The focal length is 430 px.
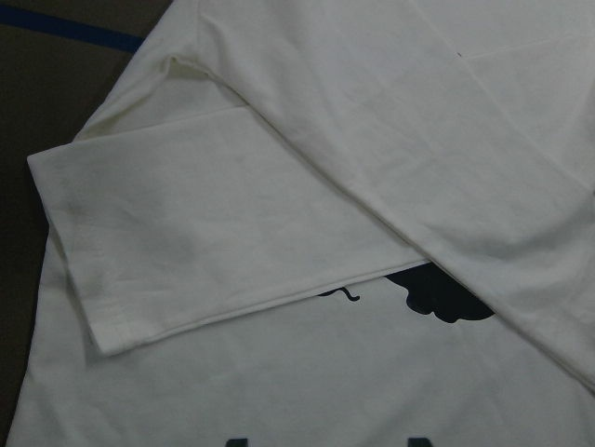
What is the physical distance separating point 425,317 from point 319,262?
9.3 centimetres

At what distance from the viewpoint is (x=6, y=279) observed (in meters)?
0.222

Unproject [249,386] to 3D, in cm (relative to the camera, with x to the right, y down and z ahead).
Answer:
(-3.0, 9.8, 26.5)

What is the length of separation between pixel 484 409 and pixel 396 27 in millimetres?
293

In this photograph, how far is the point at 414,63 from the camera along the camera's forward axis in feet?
1.035

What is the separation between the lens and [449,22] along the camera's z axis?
329 millimetres

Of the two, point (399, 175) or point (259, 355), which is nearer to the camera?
point (259, 355)

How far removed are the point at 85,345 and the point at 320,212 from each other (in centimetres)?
15.8

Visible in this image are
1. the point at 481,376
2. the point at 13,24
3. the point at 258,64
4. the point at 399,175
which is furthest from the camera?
the point at 481,376

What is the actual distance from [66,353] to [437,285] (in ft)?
0.798

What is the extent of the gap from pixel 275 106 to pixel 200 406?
0.188 metres

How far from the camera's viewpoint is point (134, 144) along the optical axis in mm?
245

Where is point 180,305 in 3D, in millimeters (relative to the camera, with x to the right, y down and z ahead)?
(-68, 47, 253)

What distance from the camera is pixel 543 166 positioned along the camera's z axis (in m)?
0.354

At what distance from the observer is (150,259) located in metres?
0.247

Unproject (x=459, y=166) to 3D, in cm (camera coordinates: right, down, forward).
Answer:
(12.2, -4.5, 32.6)

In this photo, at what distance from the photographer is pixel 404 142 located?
31.0 cm

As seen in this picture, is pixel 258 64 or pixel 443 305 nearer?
pixel 258 64

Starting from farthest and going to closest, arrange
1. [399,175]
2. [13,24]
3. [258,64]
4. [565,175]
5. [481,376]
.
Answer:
[565,175] → [481,376] → [399,175] → [258,64] → [13,24]

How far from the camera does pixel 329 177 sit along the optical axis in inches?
11.36

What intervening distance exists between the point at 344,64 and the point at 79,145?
17.5cm

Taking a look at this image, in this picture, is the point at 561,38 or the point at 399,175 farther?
the point at 561,38

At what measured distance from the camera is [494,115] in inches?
13.37
